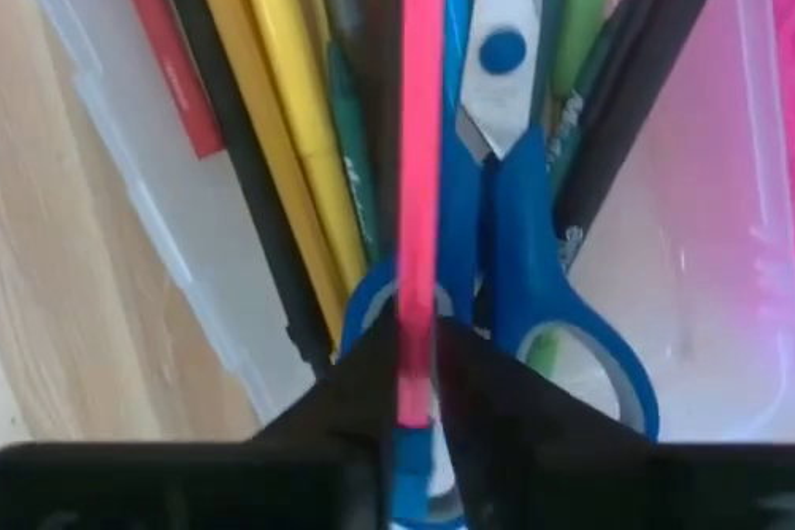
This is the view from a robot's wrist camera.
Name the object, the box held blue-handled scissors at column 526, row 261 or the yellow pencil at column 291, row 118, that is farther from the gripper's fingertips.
yellow pencil
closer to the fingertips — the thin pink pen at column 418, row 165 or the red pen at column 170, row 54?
thin pink pen
